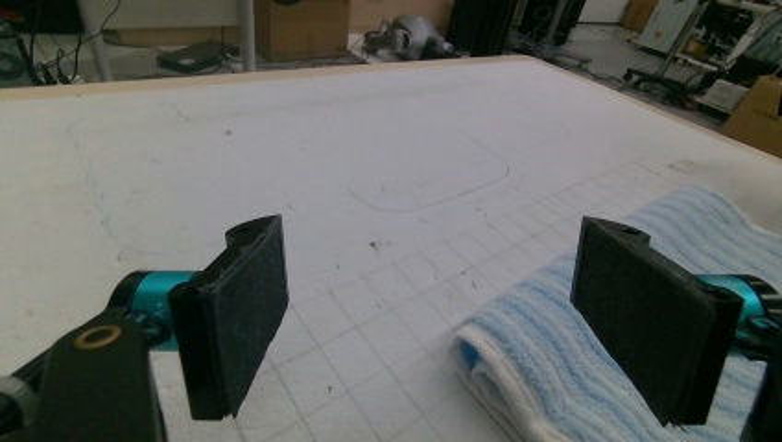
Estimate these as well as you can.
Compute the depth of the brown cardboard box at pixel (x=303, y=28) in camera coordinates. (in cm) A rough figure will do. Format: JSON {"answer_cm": 221}
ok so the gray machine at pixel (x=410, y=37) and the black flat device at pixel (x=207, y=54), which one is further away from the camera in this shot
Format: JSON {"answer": "gray machine"}
